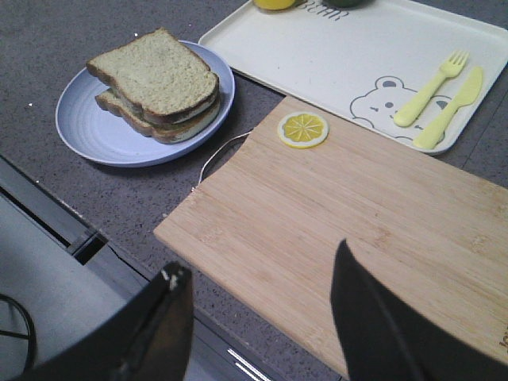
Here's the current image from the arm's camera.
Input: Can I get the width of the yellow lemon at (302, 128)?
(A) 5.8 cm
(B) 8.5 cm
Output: A
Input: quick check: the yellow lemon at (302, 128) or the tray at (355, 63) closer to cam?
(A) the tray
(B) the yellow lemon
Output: B
